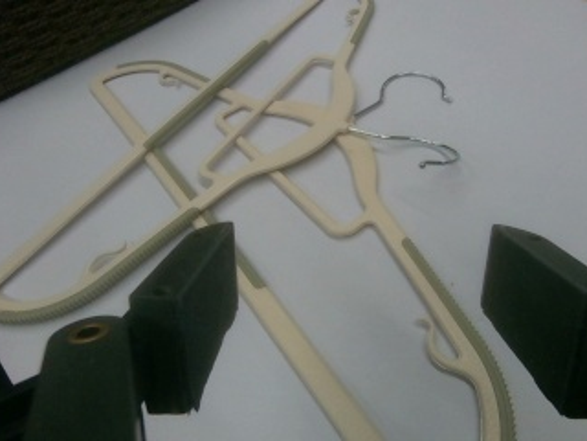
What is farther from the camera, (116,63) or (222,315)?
(116,63)

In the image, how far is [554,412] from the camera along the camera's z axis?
154mm

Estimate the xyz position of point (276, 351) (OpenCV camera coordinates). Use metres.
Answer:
(-0.008, 0.063, 0.192)

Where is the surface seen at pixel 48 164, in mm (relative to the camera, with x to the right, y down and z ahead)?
(-179, -41, 307)

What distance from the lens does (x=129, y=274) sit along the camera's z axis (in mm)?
233

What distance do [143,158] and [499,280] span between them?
10.26 inches

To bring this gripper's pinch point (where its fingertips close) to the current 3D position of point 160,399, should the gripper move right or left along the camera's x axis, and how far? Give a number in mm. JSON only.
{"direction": "left", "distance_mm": 41}

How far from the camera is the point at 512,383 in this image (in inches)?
6.44

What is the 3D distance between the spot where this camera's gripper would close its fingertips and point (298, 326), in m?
0.099

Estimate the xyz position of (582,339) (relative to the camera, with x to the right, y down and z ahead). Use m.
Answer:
(0.051, 0.021, 0.066)

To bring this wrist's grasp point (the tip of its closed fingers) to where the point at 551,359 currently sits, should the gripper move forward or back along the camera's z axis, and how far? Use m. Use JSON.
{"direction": "back", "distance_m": 0.037}

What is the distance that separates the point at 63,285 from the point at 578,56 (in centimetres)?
39.3

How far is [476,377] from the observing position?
16.7 centimetres

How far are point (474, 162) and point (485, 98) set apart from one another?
68 millimetres

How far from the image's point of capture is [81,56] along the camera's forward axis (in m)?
0.391

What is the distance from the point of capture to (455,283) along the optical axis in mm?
196

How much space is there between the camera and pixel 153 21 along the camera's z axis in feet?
1.383

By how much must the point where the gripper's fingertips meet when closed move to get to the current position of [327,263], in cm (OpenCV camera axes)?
(0.1, 1.7, 10.5)

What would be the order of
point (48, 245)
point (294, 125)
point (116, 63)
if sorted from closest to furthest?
point (48, 245)
point (294, 125)
point (116, 63)

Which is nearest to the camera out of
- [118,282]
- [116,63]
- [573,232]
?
[573,232]

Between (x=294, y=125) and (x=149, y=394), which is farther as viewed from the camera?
(x=294, y=125)

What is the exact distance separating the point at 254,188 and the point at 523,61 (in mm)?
234

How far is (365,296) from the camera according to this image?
201 mm

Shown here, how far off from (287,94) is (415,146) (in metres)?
0.114

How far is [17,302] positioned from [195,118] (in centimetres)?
16.8

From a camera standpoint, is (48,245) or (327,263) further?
(48,245)

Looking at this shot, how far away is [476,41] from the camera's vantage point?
0.323m
